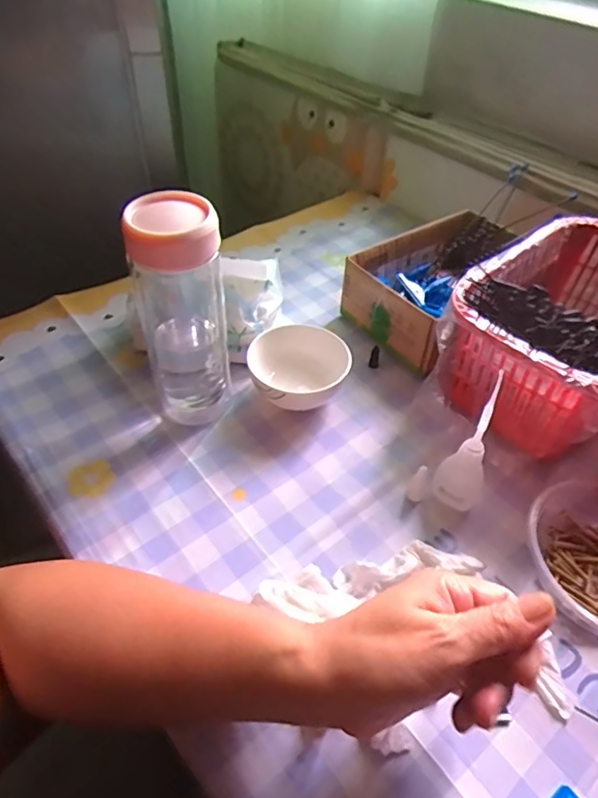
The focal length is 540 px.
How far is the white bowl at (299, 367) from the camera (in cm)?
47.8
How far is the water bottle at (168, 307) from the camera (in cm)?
42.5
